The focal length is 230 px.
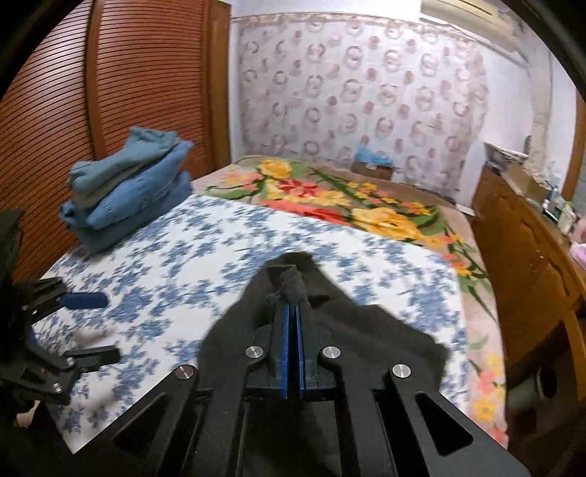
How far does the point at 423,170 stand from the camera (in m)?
1.59

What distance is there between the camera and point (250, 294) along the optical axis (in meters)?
0.22

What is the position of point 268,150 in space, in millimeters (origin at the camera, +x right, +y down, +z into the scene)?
(-211, -985, 2083)

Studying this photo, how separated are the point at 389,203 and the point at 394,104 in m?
1.06

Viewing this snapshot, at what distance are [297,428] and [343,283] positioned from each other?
0.578 feet

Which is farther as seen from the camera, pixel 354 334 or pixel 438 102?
pixel 438 102

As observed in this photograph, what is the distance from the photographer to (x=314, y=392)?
0.06 meters

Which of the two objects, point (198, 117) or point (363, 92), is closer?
point (198, 117)

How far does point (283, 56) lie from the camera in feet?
4.76

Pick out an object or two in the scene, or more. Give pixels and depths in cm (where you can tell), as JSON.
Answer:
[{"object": "black pants", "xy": [366, 330], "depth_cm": 20.1}, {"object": "wooden dresser", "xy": [520, 257]}]

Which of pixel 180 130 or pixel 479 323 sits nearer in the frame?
pixel 479 323

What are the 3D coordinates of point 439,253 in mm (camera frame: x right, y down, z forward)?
(582, 6, 752)

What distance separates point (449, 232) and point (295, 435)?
1077 millimetres

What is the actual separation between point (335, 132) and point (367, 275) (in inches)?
71.49

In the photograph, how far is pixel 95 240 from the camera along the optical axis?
0.906 feet

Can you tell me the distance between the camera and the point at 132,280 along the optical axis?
257 mm

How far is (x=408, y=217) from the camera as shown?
0.95 metres

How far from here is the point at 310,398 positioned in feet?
0.20
